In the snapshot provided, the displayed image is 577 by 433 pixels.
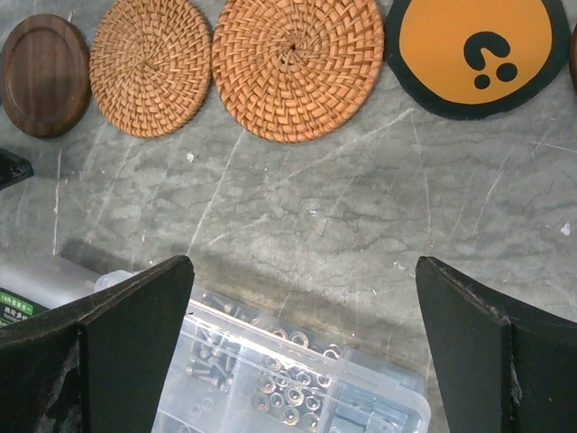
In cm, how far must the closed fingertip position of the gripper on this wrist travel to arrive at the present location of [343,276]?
8.7

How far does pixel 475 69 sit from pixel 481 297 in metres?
0.147

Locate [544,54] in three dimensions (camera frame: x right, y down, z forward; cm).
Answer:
(12.6, -8.0, 18.2)

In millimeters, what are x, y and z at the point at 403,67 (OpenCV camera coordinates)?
(63, -81, 208)

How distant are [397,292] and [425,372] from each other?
0.046m

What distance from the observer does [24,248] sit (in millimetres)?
329

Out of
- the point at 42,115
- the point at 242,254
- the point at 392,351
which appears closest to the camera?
the point at 392,351

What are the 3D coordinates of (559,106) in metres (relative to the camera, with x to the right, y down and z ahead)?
(0.135, -0.054, 0.183)

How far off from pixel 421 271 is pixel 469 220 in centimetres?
8.0

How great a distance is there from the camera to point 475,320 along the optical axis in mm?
90

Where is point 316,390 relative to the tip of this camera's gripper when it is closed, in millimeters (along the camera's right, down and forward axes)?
(9, 72, 54)

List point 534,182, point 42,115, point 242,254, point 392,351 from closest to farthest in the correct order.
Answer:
point 534,182 < point 392,351 < point 242,254 < point 42,115

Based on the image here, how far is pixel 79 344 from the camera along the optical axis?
84 millimetres

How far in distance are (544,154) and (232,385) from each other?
0.668 ft

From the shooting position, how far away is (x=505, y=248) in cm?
19.6

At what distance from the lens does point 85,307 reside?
97mm

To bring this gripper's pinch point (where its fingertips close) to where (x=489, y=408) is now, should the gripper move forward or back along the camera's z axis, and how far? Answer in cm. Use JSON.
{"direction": "back", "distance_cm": 6.6}

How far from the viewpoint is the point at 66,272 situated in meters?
0.284

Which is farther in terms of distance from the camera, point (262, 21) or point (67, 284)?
point (67, 284)

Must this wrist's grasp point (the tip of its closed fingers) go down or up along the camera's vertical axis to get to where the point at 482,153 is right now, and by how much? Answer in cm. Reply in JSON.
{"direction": "up", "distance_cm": 5.1}

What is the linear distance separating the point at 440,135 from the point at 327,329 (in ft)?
0.426

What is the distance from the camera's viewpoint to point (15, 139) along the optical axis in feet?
1.070

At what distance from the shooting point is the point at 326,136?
22.9 centimetres

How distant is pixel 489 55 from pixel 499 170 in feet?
0.194

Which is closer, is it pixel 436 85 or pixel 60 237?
pixel 436 85

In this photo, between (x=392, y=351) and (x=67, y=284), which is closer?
(x=392, y=351)

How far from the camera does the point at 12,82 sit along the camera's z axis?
316 millimetres
